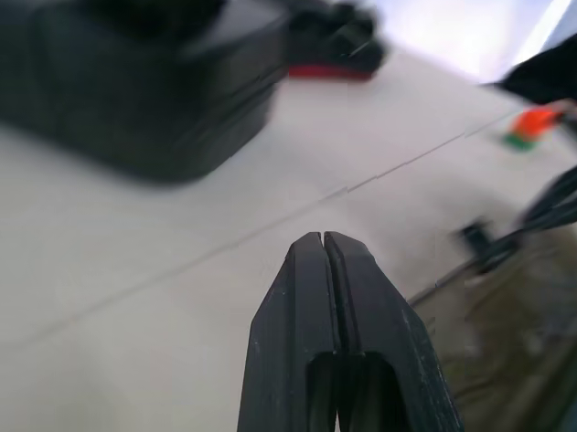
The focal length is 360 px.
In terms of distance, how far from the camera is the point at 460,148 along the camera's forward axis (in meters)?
0.434

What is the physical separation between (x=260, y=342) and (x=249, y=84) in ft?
0.929

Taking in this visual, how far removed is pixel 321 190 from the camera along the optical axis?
31.1cm

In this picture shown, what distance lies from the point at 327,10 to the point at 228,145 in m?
0.297

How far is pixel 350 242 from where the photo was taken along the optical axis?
0.267 feet

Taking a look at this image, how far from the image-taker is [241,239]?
0.824ft

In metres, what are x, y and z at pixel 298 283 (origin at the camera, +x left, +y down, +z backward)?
(-0.002, 0.013, -0.070)

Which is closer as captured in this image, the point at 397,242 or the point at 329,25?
the point at 397,242

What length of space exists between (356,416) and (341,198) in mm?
253

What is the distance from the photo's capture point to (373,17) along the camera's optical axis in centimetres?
50.3

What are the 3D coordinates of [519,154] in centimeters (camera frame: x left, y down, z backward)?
(-29.7, -7.9, -45.8)

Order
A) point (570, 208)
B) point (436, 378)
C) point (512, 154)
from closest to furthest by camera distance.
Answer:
point (436, 378)
point (570, 208)
point (512, 154)

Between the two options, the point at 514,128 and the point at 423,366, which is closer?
the point at 423,366

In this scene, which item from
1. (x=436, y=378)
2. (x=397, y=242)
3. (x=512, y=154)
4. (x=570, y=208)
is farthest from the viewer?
(x=512, y=154)

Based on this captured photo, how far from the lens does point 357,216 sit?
29.3 cm

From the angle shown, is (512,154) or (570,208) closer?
(570,208)

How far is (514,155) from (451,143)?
0.291ft

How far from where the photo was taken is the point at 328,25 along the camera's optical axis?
47.8 centimetres

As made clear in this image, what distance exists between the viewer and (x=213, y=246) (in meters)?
0.242

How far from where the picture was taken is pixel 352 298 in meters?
0.066

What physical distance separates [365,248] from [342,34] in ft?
1.569

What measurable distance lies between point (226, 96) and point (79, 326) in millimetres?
189

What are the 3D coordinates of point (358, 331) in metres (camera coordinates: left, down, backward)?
(-0.012, 0.019, -0.060)
